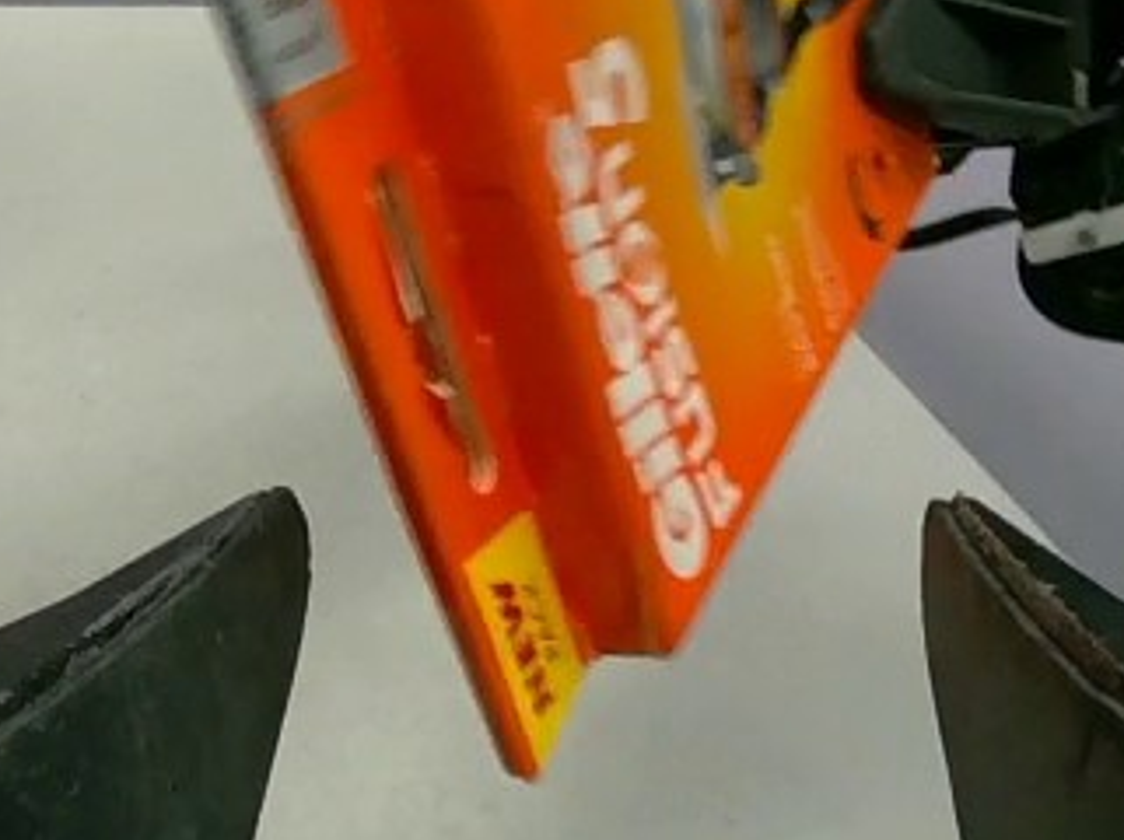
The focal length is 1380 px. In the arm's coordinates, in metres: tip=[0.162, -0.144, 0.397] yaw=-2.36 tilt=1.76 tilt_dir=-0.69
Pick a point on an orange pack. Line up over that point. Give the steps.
Orange pack: pixel (544, 8)
Going straight down, the gripper lands at: (615, 522)
Error right in the image ≈ -0.028 m
Error up in the image ≈ 0.026 m
Image right, in the arm's axes = (cos(yaw), sin(yaw)) = (cos(-2.36), sin(-2.36)) = (-0.710, -0.704)
Image up, in the arm's axes = (-sin(yaw), cos(yaw)) = (0.704, -0.710)
Move = error right × image right + error up × image up = -0.028 × (-0.710, -0.704) + 0.026 × (0.704, -0.710) = (0.038, 0.001) m
Target = tip + move = (0.162, -0.144) + (0.038, 0.001) = (0.200, -0.143) m
Distance to move = √(0.038² + 0.001²) = 0.038 m
Lined up already (within 0.02 m)? 0.038 ≥ 0.02, so no
